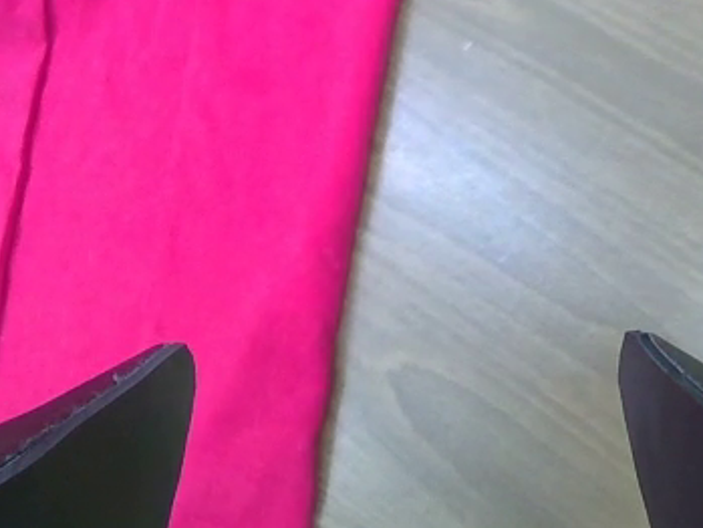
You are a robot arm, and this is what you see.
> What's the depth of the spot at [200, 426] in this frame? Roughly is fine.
32 cm
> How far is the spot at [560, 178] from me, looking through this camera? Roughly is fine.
29 cm
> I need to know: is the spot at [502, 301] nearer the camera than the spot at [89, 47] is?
yes
